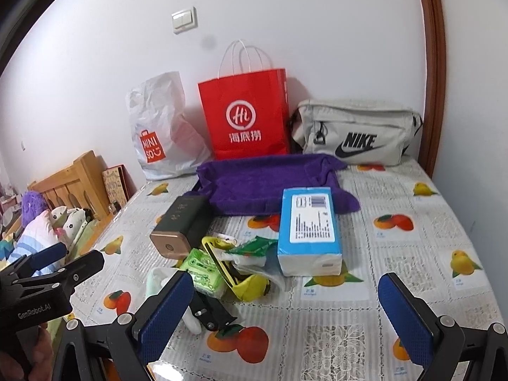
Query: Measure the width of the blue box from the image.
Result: 88 millimetres wide.
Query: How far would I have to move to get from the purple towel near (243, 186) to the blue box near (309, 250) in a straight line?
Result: Estimated: 305 millimetres.
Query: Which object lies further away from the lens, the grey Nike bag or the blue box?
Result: The grey Nike bag.
